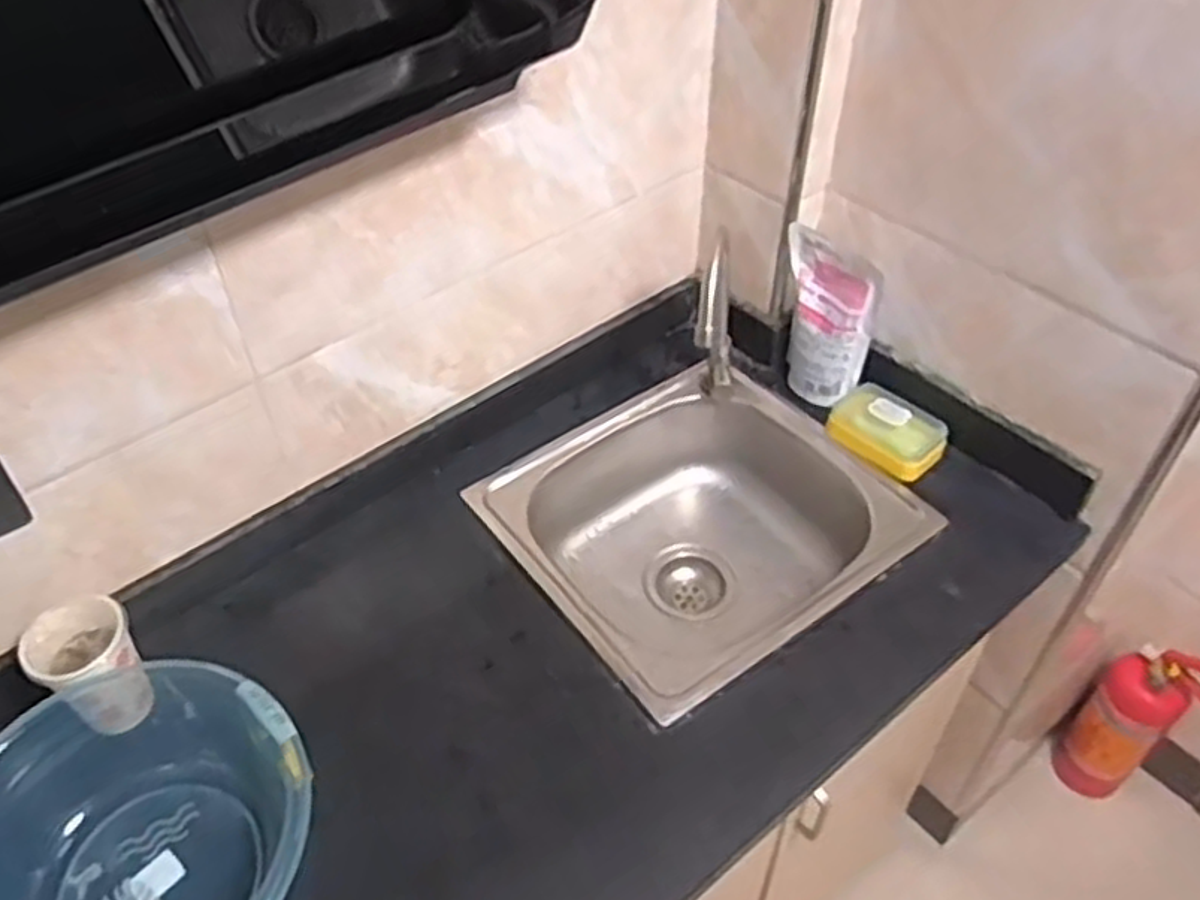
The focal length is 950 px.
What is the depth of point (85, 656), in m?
0.829
